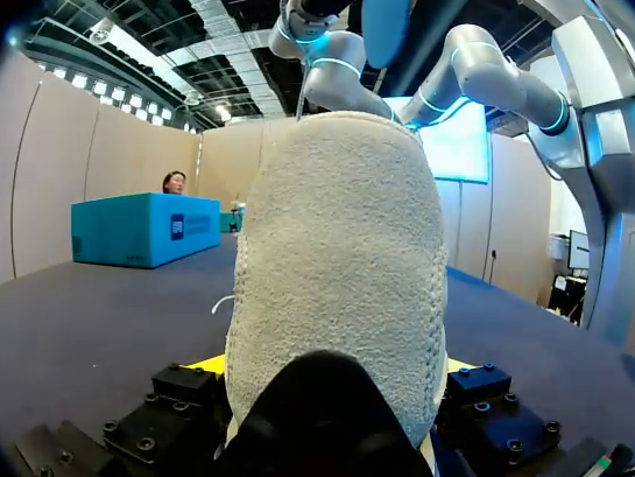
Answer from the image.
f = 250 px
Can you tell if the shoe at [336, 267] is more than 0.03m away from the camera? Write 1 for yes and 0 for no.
1
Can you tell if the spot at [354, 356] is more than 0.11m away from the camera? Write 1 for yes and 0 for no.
0
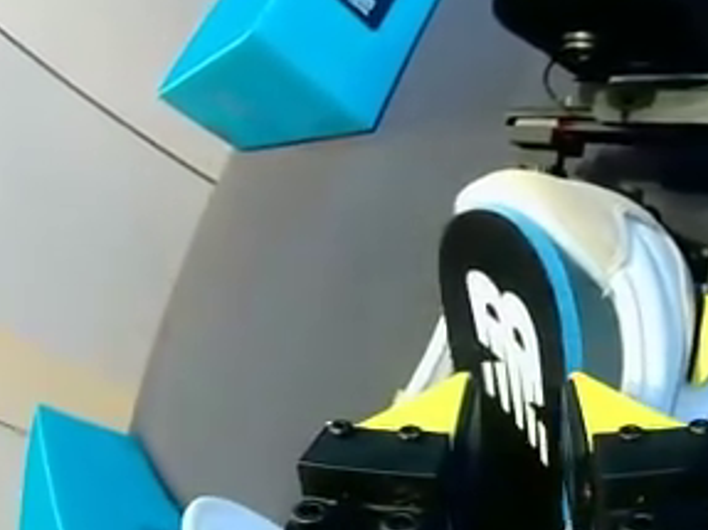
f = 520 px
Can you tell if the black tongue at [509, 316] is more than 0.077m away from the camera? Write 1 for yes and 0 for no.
1
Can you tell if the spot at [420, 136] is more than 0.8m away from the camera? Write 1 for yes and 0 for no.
0
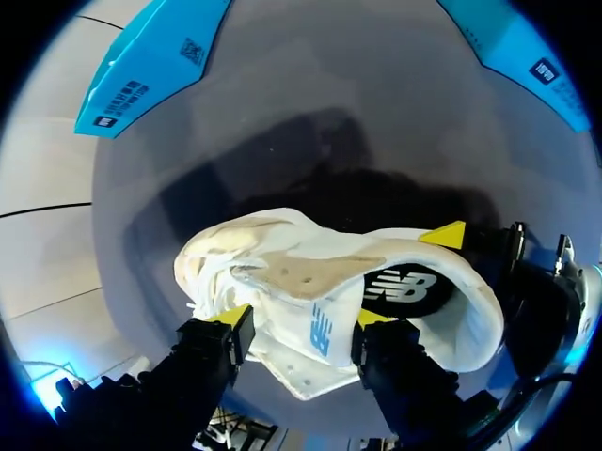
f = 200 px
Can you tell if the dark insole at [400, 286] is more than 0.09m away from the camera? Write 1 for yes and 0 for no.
1
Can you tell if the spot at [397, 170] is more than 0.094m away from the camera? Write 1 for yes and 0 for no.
1
